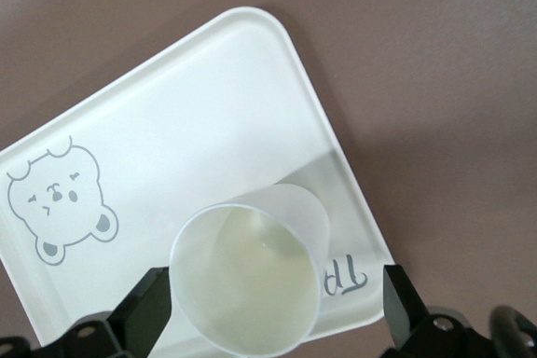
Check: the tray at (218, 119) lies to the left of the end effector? Yes.
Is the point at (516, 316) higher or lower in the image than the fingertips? Lower.
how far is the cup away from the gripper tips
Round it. 3 inches.
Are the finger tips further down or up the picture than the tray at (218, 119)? Down.
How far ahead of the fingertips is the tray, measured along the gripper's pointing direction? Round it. 4 inches.
